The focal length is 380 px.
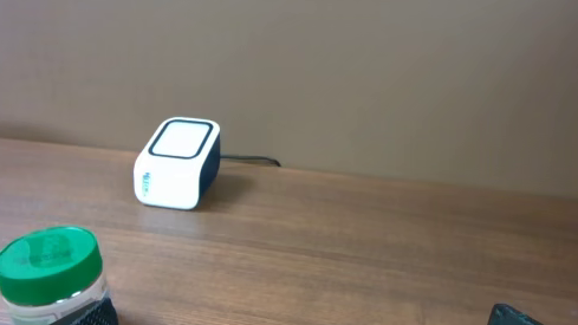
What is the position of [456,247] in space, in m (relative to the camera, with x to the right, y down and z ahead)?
(0.201, 0.102, 0.448)

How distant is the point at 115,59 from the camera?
24.90 inches

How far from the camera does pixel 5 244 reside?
426 millimetres

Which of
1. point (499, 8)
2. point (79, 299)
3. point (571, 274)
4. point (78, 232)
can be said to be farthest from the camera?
point (499, 8)

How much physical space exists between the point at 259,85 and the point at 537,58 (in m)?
0.397

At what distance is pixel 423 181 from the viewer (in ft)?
2.033

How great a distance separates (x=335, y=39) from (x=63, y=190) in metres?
0.441

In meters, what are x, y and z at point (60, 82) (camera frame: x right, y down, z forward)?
(-0.386, -0.136, 0.666)

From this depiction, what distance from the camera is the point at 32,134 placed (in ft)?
2.360

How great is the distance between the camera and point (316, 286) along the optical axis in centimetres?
37.7

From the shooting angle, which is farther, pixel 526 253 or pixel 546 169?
pixel 546 169

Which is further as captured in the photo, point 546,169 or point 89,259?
point 546,169

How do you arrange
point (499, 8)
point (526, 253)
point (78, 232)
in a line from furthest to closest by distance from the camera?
point (499, 8) > point (526, 253) > point (78, 232)

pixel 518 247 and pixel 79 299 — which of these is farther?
pixel 518 247

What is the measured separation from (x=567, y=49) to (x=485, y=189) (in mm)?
226

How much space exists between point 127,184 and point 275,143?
0.777 ft

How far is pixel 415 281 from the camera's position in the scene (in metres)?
0.388

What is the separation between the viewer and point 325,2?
542 millimetres

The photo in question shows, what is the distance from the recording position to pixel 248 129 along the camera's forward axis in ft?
2.096

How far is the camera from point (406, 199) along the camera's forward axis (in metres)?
0.559

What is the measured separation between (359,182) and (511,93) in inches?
9.94

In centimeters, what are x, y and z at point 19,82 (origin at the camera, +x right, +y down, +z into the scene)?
(-46.6, -13.9, 68.1)

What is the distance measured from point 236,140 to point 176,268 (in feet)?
0.972
